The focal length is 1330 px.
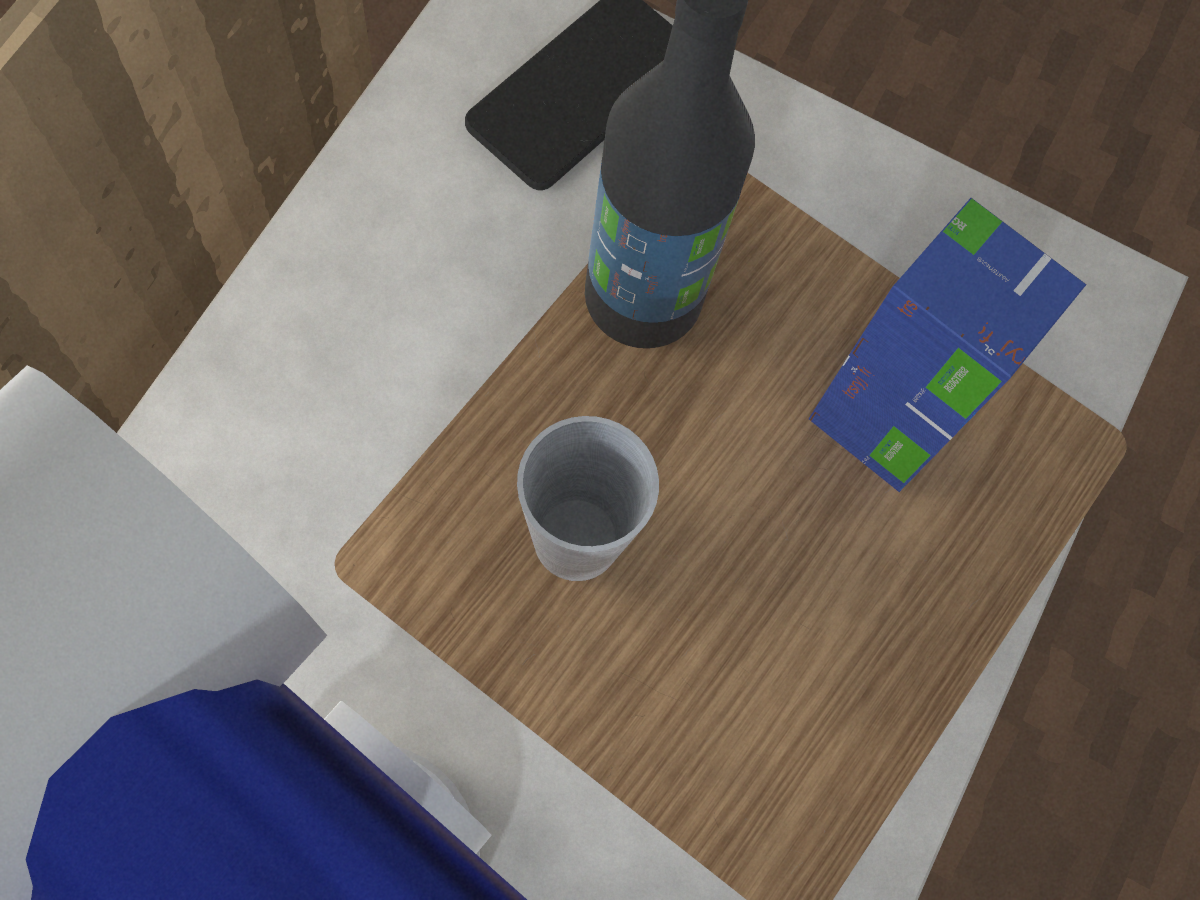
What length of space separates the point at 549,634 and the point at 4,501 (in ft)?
1.725

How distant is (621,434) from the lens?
70.1cm

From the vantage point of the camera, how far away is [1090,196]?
1.655 metres

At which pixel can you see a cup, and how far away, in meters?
[586, 494], 0.788 meters

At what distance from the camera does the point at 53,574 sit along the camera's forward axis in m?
0.262

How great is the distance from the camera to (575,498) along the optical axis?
2.608 feet

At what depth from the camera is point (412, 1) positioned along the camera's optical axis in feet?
5.503

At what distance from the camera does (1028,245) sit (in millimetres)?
661

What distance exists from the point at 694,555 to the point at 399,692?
19.0 cm

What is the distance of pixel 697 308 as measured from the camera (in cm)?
81.4

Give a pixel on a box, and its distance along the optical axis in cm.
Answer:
(943, 343), 65.6 cm

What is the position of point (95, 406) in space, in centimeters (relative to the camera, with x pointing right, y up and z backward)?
(-39.6, 3.4, -104.5)

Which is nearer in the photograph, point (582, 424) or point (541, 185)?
point (582, 424)

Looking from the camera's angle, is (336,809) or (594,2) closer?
(336,809)

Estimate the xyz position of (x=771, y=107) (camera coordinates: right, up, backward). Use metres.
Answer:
(0.116, 0.232, -0.901)

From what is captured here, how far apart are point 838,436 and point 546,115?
286 millimetres

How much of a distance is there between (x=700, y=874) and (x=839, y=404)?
0.280 m

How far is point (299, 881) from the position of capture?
0.264m

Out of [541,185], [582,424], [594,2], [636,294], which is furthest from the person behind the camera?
[594,2]
